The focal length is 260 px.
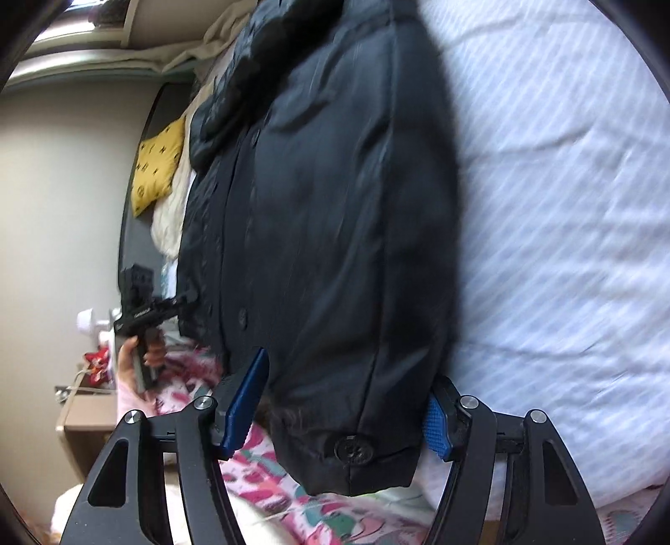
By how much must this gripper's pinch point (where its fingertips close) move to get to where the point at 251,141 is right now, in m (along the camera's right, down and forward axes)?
(-0.075, -0.172, 0.077)

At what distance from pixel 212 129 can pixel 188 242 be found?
0.181 metres

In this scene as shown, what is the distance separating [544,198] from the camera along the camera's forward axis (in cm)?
5.6

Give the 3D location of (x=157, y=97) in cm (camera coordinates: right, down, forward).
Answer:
(-88.0, -95.9, 81.7)

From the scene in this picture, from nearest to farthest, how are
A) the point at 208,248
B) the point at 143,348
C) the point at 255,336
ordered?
the point at 255,336
the point at 208,248
the point at 143,348

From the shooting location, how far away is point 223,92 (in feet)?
0.760

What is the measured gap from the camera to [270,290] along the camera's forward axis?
0.468 feet

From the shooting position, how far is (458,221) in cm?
8.7

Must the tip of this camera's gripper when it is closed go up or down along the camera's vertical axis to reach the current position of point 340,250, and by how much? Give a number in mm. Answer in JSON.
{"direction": "up", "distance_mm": 50}

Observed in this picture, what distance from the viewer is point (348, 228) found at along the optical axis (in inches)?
3.54

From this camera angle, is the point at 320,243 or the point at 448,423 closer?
the point at 448,423

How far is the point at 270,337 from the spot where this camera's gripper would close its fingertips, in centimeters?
3.9

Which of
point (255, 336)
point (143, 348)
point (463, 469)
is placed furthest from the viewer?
point (143, 348)

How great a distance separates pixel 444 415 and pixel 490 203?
74mm

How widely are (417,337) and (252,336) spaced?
0.127m

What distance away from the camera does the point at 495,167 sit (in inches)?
2.74

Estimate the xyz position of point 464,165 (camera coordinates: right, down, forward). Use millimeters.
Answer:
(51, -46, 82)

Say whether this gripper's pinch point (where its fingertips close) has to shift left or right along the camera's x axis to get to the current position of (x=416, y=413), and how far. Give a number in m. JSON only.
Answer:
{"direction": "right", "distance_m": 0.032}

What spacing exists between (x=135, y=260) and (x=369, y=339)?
1175mm

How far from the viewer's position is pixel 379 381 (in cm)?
8.5

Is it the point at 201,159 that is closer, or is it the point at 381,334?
the point at 381,334

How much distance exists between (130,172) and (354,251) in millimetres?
1276

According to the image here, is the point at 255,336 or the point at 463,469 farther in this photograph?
the point at 255,336

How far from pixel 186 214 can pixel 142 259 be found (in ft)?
2.526

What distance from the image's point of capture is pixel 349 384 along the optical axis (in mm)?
92

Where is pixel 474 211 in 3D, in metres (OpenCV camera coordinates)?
(0.052, -0.027, 0.081)

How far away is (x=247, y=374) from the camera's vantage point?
3.82 inches
